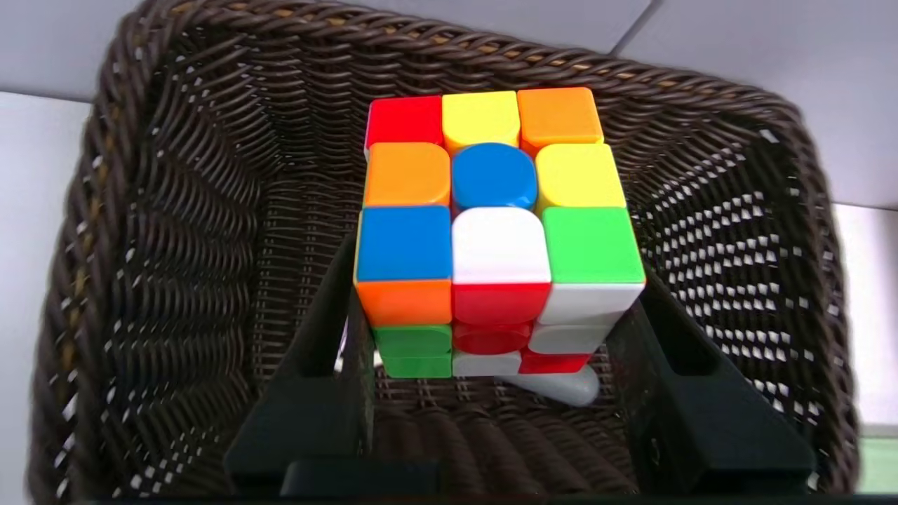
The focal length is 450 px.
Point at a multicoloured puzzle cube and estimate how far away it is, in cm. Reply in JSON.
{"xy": [500, 275], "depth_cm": 9.1}
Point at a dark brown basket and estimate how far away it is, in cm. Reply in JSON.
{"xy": [219, 179], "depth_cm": 21.1}
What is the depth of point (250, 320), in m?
0.230
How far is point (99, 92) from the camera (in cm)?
15.3
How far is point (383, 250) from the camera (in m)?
0.094
